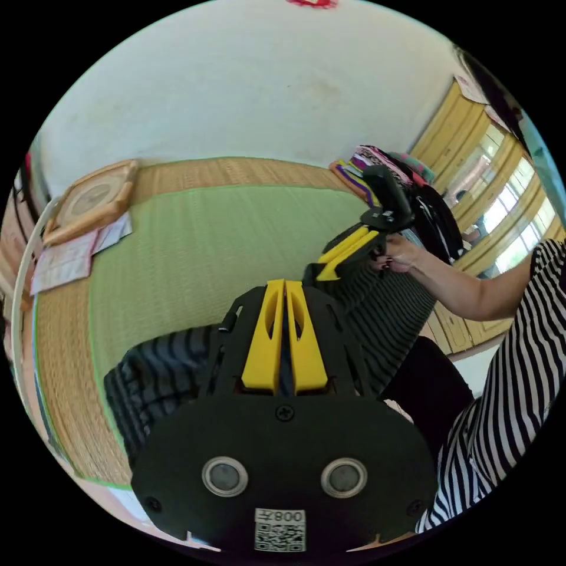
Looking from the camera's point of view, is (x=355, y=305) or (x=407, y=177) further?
(x=407, y=177)

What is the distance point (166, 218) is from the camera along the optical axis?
14.55 inches

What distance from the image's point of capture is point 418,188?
0.631 meters

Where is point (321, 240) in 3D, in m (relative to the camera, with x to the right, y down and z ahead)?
(0.117, -0.159, 0.523)

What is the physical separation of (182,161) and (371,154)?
103.2 cm

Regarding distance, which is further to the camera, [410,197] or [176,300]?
[410,197]

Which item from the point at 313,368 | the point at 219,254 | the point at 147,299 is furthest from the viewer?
the point at 219,254

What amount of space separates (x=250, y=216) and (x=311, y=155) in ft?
2.467

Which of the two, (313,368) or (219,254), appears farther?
(219,254)

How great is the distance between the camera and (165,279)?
0.983 feet

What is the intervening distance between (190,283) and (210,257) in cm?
8.1

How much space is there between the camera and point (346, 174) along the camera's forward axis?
0.876 metres

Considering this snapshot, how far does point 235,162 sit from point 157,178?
0.361 meters

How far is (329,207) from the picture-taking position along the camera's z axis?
2.172ft

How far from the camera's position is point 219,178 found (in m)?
0.522

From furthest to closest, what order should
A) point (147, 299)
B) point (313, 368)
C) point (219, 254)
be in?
1. point (219, 254)
2. point (147, 299)
3. point (313, 368)

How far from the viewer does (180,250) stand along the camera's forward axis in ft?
1.123

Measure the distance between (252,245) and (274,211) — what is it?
0.184 meters

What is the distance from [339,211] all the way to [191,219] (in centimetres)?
59.6

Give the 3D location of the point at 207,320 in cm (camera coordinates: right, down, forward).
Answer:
(-15.0, 6.0, 29.7)

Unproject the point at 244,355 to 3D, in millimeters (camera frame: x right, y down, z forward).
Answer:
(-19, 31, 72)

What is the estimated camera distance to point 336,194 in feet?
2.524

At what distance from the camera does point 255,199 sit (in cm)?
52.1
